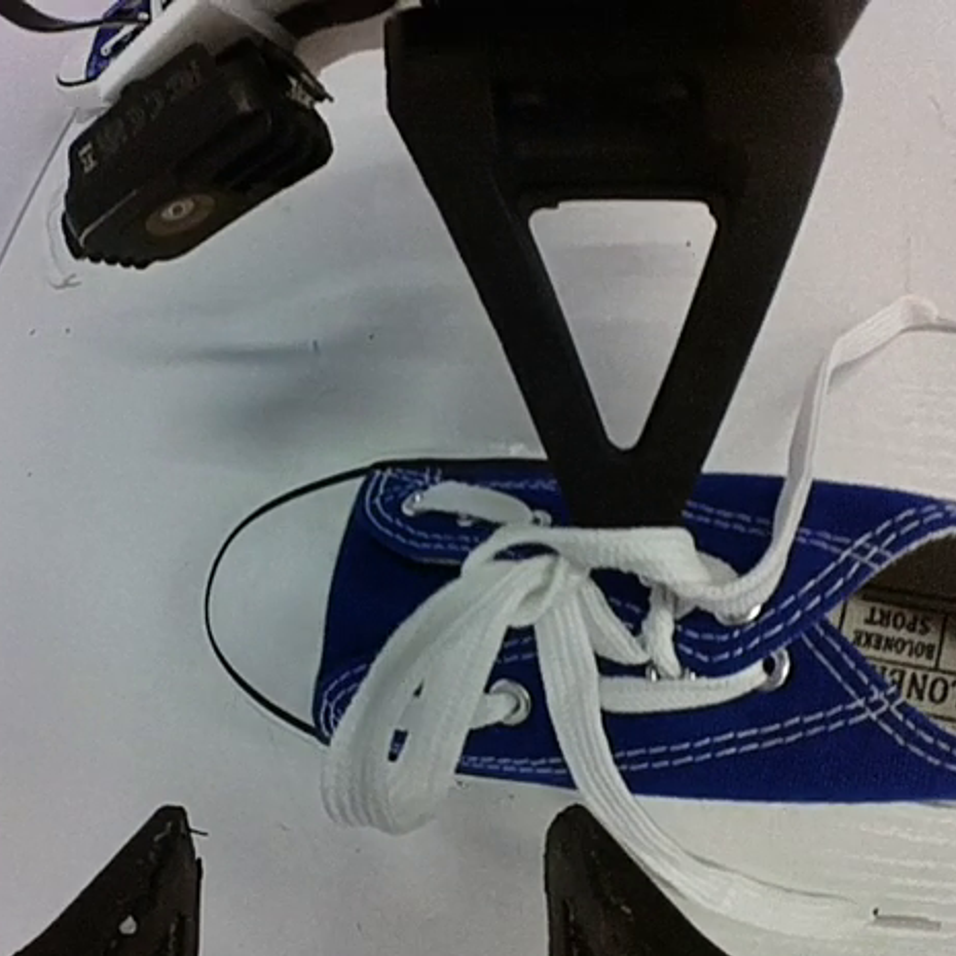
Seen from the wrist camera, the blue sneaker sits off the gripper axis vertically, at one centimetre up.
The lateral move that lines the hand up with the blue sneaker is six centimetres right.
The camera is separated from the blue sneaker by eleven centimetres.
